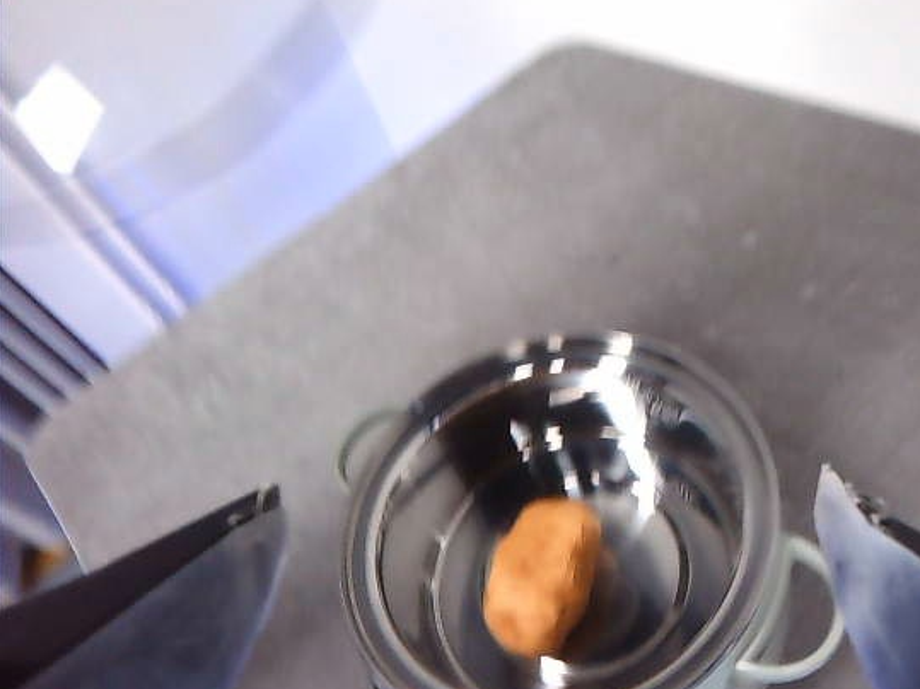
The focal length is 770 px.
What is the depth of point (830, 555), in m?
0.126
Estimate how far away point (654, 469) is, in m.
0.496
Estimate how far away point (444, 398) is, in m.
0.472
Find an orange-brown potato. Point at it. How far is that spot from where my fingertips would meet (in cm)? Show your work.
Where the fingertips would meet: pixel (557, 505), depth ≈ 13.4 cm
Orange-brown potato: pixel (547, 560), depth ≈ 42.5 cm
Forward = object depth − fingertip depth = 42.5 − 13.4 = 29.1 cm
Right of the fingertips ≈ -0.6 cm
Down from the fingertips ≈ 8.6 cm
Straight-line distance = √(forward² + right² + down²) = √(29.1² + (-0.6)² + 8.6²) = 30.4 cm
